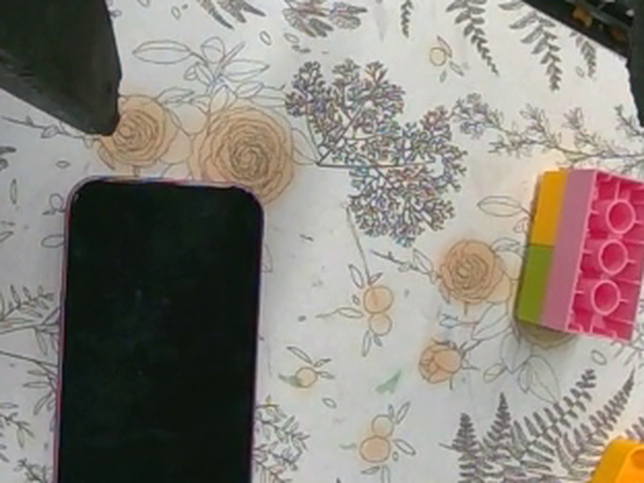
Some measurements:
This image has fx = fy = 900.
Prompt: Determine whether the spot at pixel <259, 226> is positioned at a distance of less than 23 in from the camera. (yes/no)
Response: Yes.

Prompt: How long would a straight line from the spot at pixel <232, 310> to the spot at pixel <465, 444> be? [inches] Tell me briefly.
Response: The distance is about 4.7 in.

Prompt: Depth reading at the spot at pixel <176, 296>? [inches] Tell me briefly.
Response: It's roughly 13.0 in from the lens.

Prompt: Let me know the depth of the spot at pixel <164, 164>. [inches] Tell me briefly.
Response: About 13.1 in.

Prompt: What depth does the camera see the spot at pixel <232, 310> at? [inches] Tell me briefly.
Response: Estimated at 13.3 in.

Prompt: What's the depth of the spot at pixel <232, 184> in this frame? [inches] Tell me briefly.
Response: Its depth is about 13.4 in.

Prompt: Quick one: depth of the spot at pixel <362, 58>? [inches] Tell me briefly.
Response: It's roughly 13.9 in from the lens.

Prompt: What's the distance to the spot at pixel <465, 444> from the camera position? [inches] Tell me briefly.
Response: It's 14.8 in away.

